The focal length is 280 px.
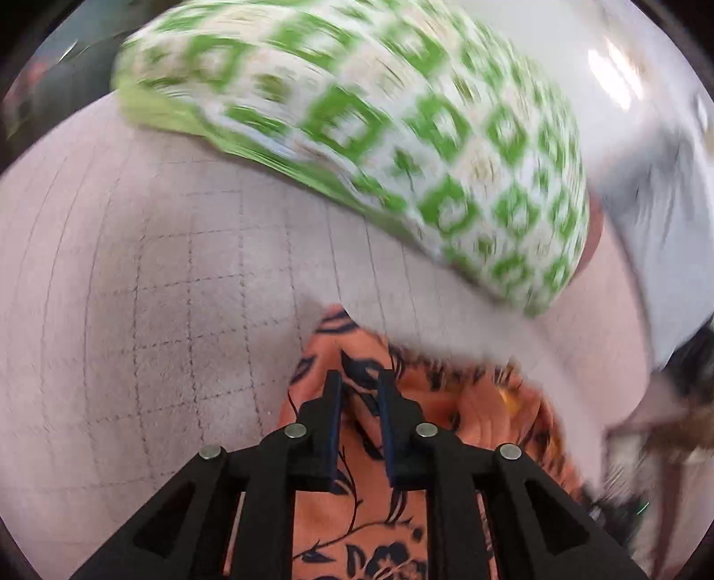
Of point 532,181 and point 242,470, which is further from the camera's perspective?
point 532,181

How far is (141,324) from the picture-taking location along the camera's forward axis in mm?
112

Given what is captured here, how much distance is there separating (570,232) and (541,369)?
0.841 feet

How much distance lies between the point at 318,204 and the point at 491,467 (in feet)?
0.671

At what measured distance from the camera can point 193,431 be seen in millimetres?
106

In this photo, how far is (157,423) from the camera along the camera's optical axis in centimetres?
9.7

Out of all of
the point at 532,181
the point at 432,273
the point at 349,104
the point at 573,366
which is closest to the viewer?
the point at 349,104

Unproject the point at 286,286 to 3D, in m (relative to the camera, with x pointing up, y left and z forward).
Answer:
(0.002, 0.044, 0.170)

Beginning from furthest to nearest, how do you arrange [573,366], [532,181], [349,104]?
[573,366] > [532,181] > [349,104]

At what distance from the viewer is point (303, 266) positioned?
183 millimetres

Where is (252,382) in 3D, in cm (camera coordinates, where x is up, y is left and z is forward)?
(-4.9, 5.6, 13.5)

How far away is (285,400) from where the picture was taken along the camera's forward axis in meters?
0.137

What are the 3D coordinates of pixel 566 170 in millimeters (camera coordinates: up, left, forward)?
(106, -179, 169)

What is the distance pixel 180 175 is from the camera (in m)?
0.155

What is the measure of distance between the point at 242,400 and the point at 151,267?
9.2 cm

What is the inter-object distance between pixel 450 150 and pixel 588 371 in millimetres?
515

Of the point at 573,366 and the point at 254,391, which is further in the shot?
the point at 573,366

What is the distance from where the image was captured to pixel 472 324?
0.268 m

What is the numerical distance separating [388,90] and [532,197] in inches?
5.07

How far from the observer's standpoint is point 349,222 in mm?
221

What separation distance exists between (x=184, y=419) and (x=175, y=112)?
190mm

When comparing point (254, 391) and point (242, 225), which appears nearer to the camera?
point (254, 391)

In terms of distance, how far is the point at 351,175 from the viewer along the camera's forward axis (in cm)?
16.2
